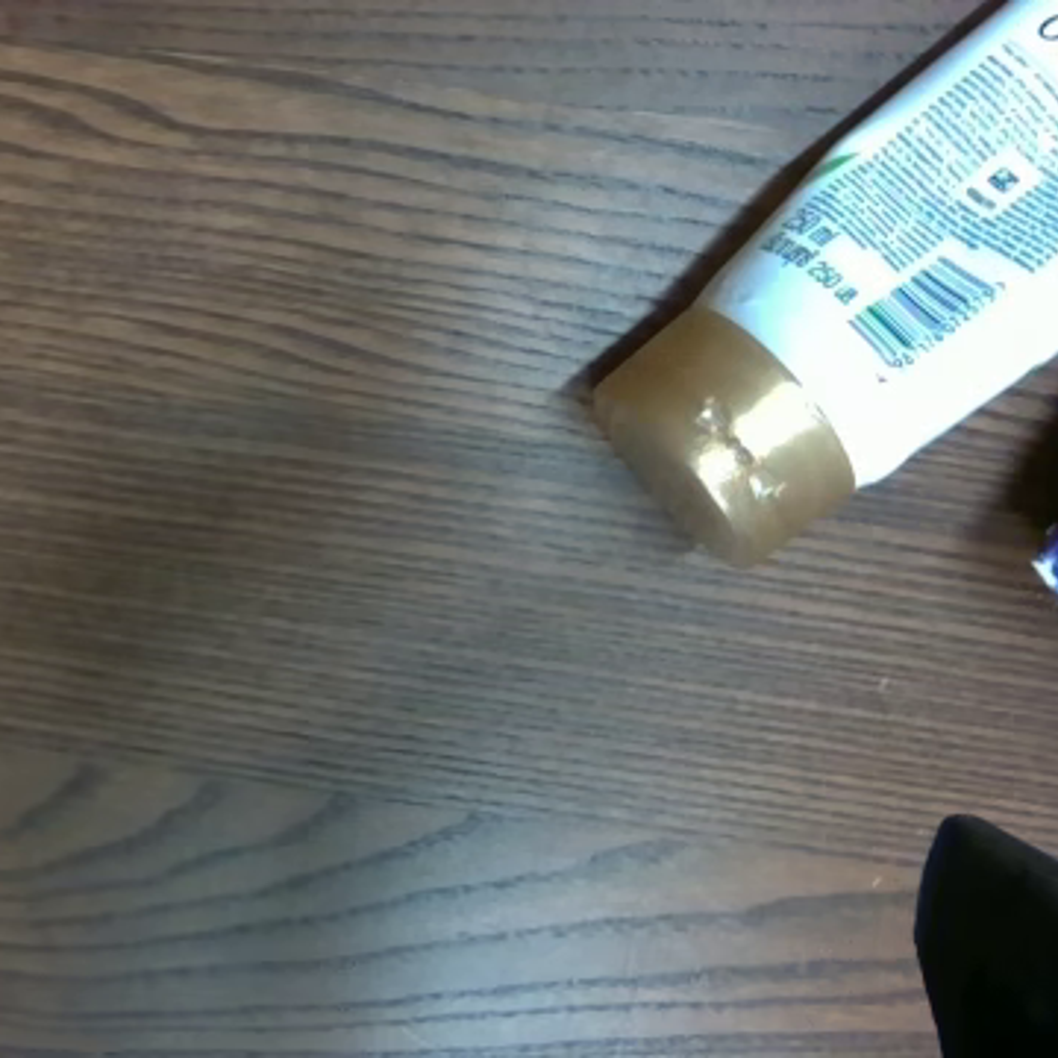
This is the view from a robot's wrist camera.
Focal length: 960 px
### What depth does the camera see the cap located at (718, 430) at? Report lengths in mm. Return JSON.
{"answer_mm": 170}

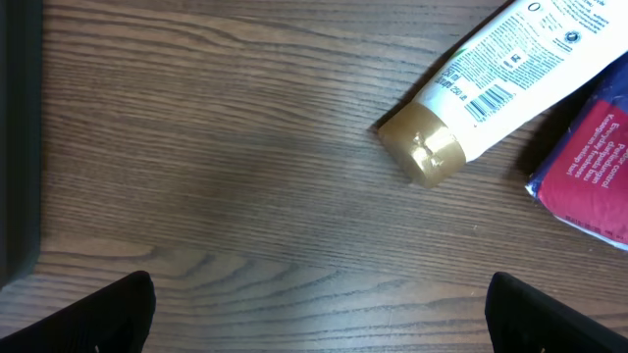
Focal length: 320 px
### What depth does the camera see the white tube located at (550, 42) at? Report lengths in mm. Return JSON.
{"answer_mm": 170}

